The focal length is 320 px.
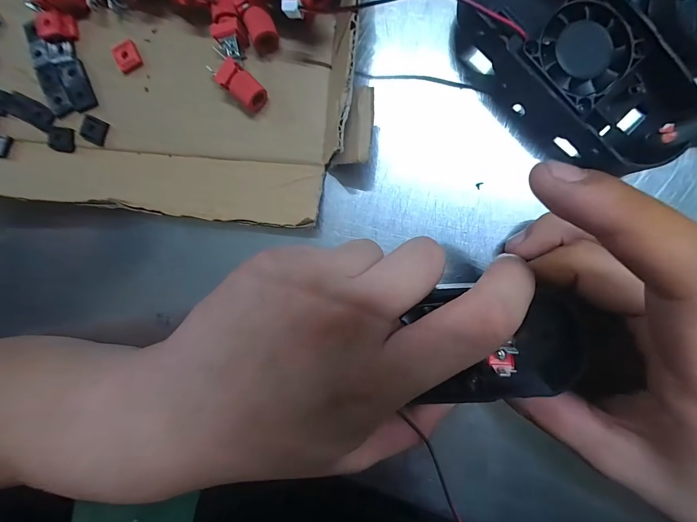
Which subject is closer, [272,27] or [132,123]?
[272,27]

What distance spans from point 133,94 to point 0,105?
0.273ft

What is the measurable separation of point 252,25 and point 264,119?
0.139 feet

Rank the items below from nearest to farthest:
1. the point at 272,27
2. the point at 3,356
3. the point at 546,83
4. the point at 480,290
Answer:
the point at 480,290, the point at 546,83, the point at 272,27, the point at 3,356

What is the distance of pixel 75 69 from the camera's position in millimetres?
181

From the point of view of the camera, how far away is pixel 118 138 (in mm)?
186

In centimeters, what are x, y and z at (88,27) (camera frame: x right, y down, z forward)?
(-14.9, -13.3, 18.2)

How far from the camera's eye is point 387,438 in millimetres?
137

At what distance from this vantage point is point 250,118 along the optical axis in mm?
173

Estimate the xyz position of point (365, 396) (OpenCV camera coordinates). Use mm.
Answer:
(6, 45, 105)

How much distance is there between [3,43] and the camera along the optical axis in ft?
0.63

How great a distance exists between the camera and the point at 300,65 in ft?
0.55

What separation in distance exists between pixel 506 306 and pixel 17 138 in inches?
10.94

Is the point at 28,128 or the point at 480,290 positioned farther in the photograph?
the point at 28,128

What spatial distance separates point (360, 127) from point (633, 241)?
0.11 m

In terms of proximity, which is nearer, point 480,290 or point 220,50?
point 480,290

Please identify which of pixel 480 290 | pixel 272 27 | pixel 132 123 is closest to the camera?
pixel 480 290

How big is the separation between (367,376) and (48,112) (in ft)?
0.78

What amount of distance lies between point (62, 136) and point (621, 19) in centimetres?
28.6

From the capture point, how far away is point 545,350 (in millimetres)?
134

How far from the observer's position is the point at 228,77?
15.8 cm

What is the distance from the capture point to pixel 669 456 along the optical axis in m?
0.10

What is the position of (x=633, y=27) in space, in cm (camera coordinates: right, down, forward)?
(11.7, -9.6, 13.1)
